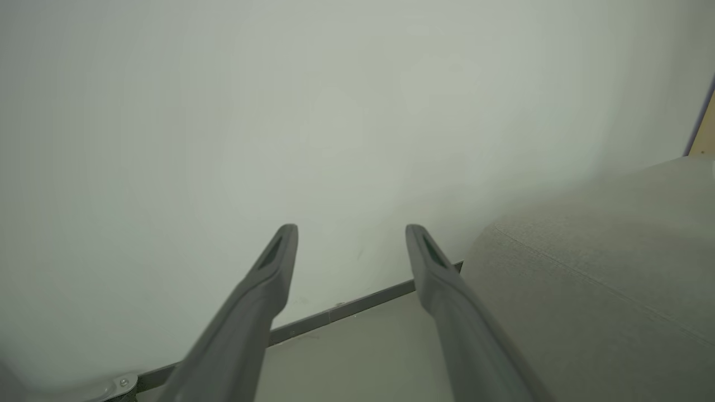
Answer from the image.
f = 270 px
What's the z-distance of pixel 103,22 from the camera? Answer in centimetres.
39.1 centimetres
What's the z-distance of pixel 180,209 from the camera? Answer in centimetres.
52.9 centimetres
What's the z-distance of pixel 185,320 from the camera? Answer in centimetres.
60.8 centimetres
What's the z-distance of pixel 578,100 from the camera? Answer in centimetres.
86.1 centimetres
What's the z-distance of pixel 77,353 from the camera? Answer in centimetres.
53.2 centimetres
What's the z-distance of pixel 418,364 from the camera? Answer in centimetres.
65.3 centimetres
